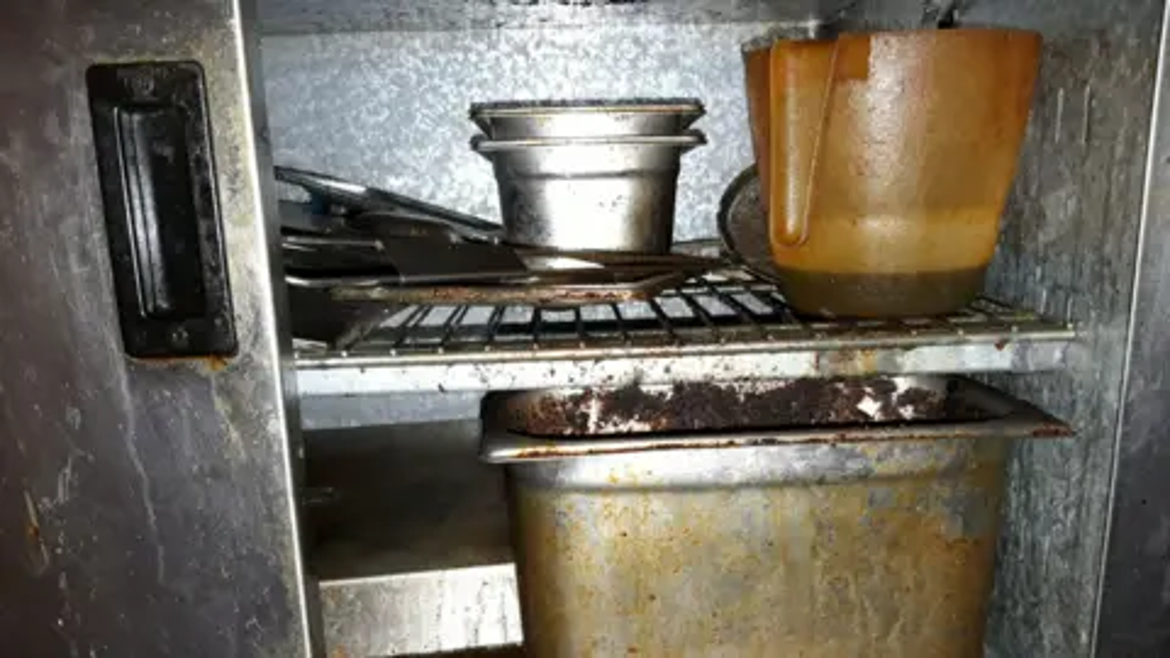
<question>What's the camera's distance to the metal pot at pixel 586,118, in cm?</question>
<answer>79.0</answer>
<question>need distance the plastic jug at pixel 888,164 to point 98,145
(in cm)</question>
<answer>40.7</answer>
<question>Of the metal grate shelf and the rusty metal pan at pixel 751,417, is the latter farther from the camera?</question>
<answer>yes</answer>
